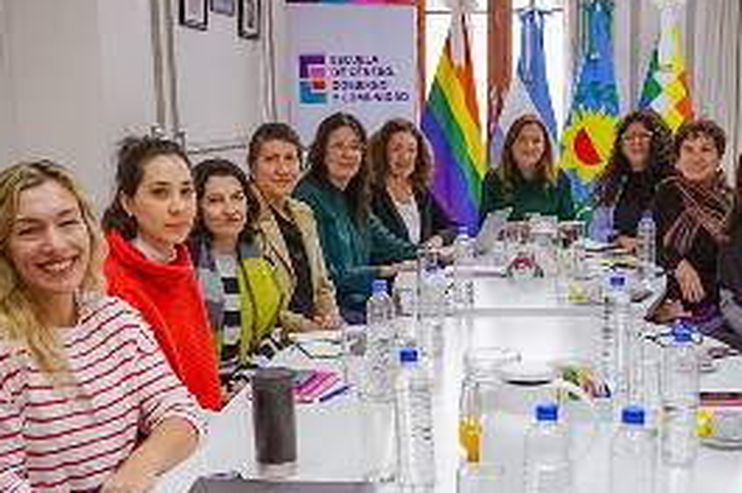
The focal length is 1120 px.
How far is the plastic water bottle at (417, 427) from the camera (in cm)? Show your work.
Edge pixels: (411, 344), (416, 492)
Physical size ≈ 25.3 cm
Apparent size = sqrt((416 - 411)^2 + (492 - 344)^2) = 148 px
Depth = focal length * physical size / apparent size = 1120 * 25.3 / 148 = 191.5 cm
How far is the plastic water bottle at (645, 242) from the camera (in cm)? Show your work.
Edge pixels: (645, 212), (647, 273)
Physical size ≈ 25.1 cm
Apparent size = sqrt((647 - 645)^2 + (273 - 212)^2) = 61 px
Depth = focal length * physical size / apparent size = 1120 * 25.1 / 61 = 460.9 cm
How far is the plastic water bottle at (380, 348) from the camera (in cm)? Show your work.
Edge pixels: (382, 279), (382, 401)
Physical size ≈ 26.8 cm
Apparent size = 401 - 279 = 122 px
Depth = focal length * physical size / apparent size = 1120 * 26.8 / 122 = 246.0 cm
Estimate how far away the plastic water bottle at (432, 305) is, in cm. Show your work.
Edge pixels: (434, 260), (430, 361)
Physical size ≈ 29.9 cm
Apparent size = sqrt((434 - 430)^2 + (361 - 260)^2) = 101 px
Depth = focal length * physical size / apparent size = 1120 * 29.9 / 101 = 331.6 cm
